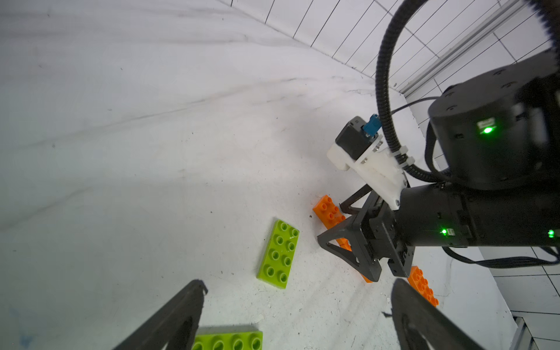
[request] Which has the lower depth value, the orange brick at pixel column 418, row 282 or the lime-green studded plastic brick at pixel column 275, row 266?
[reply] lime-green studded plastic brick
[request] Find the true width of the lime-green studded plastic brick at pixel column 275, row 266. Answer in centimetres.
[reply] 3.1
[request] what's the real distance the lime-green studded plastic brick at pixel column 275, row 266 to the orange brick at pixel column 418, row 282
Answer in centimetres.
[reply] 26.7
